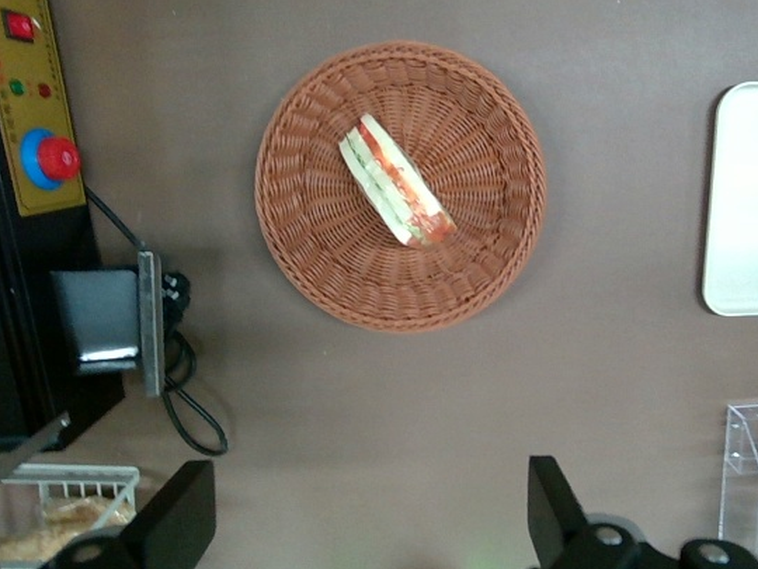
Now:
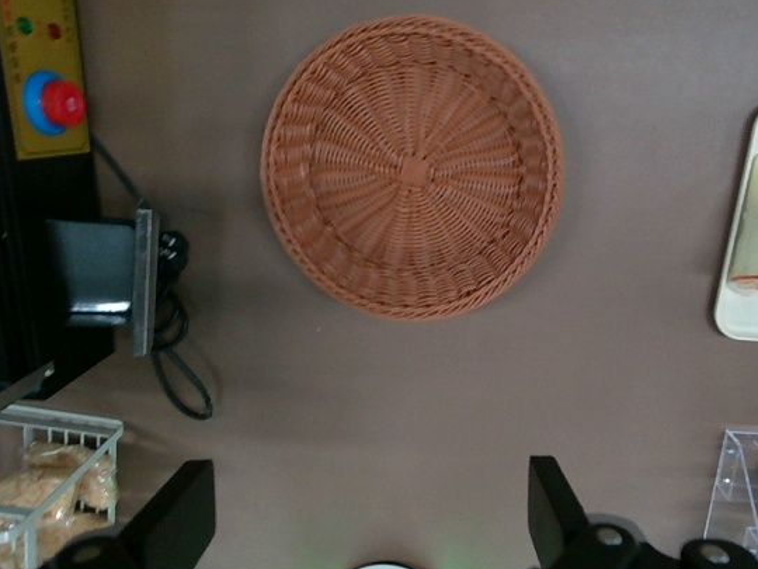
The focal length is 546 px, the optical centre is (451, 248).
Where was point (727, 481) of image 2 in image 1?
[736, 455]
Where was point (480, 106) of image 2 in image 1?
[459, 120]
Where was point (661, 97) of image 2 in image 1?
[628, 95]
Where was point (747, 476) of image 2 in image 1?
[754, 449]
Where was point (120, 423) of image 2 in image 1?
[135, 469]
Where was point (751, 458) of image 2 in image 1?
[756, 430]
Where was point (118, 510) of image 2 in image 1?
hidden
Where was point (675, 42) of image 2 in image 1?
[635, 43]
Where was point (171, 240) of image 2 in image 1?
[173, 281]
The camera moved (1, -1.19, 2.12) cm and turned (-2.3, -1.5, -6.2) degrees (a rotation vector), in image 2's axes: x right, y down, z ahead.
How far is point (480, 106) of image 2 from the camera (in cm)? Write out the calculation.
Match in image 1: (459, 120)
Lens distortion: small
With the camera's turn undone = (459, 120) rotated by (2.3, 1.5, 6.2) degrees = (489, 99)
Parallax in x = 489 - 480 = 9 px, too small to triangulate
Depth: about 55.0 cm
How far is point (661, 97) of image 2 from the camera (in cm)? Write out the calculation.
Match in image 1: (628, 95)
Lens distortion: small
With the camera's turn undone = (628, 95) rotated by (2.3, 1.5, 6.2) degrees = (663, 91)
Parallax in y = 91 - 97 = -6 px, too small to triangulate
Depth: about 55.8 cm
